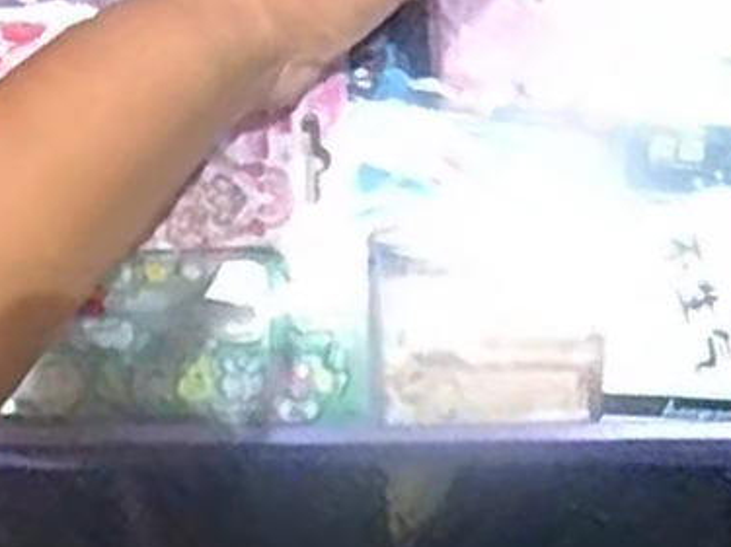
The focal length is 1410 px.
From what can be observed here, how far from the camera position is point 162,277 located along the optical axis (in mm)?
460

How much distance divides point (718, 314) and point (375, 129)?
13.0 cm

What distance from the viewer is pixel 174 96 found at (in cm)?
36.3

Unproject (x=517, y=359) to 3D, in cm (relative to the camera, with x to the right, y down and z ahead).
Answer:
(5.1, 2.8, 47.5)

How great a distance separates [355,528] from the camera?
53.4 centimetres

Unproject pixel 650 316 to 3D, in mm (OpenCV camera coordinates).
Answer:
(95, 14, 469)

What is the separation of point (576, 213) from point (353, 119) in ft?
0.267

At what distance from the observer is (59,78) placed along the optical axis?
0.355 metres

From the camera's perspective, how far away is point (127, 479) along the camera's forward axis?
1.768 ft

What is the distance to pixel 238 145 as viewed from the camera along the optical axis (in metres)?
0.454

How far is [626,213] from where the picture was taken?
468 mm

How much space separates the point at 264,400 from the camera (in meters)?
0.464

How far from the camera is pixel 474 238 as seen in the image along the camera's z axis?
0.480 meters

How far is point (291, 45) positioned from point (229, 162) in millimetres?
80

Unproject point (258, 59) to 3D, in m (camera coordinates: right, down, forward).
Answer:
(-0.028, -0.057, 0.374)

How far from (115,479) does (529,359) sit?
16.7cm
